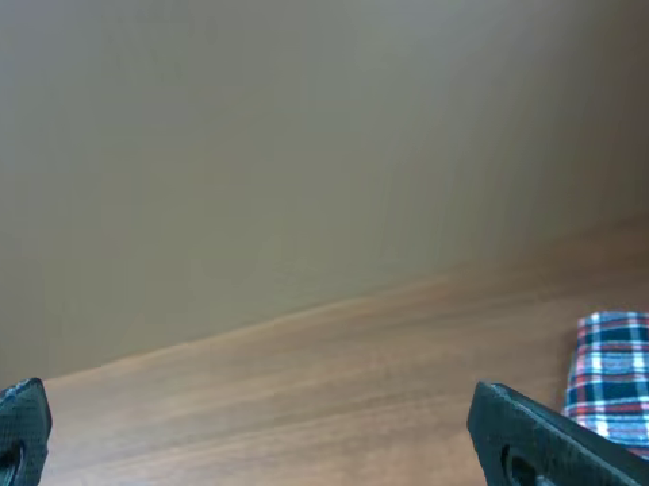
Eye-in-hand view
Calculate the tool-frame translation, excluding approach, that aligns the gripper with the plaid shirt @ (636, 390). right: 26 cm, down: 16 cm
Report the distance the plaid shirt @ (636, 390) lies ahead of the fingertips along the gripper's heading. approx. 17 cm
